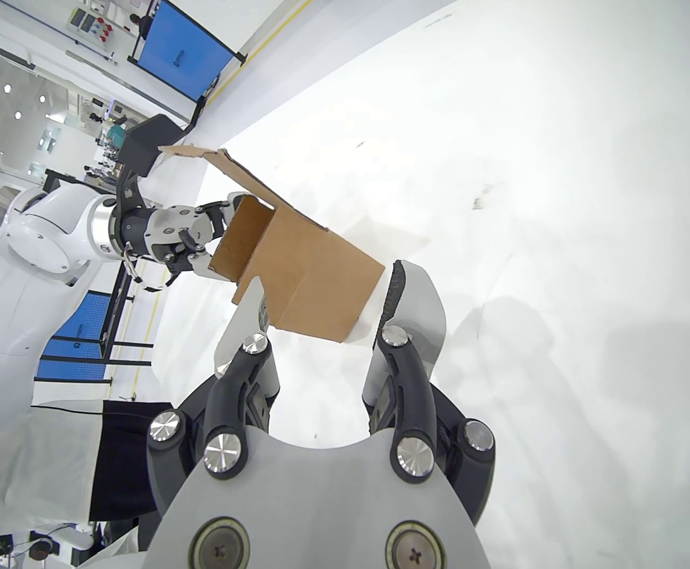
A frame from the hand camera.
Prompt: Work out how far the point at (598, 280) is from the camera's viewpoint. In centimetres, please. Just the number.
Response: 12.6

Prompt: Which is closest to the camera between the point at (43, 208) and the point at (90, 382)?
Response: point at (43, 208)

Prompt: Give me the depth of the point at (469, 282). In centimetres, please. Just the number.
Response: 17.5

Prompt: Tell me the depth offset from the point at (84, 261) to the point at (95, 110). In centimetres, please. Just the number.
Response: 335.9

